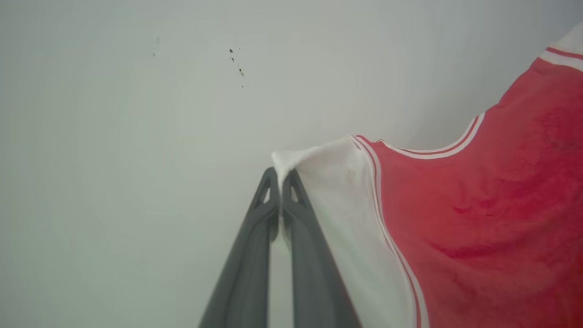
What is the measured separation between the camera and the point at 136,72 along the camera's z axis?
0.33 meters

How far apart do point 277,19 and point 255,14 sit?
0.117 ft

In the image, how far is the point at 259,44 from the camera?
0.37 metres

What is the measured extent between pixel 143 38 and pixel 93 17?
0.232 feet

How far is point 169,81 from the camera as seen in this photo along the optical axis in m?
0.35

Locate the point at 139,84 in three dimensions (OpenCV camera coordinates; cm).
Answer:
(-23.3, -11.1, 33.7)

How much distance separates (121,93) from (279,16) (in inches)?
10.89

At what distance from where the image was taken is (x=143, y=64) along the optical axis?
0.33m

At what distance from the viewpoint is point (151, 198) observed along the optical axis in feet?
1.29

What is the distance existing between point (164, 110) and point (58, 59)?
0.16 m

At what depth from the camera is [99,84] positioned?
325 millimetres

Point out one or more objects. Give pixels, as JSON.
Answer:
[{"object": "white sleeve", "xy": [332, 195]}]

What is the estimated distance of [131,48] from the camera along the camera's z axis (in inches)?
12.66

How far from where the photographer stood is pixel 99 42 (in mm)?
309

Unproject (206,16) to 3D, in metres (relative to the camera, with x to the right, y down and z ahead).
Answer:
(-0.129, -0.216, 0.336)
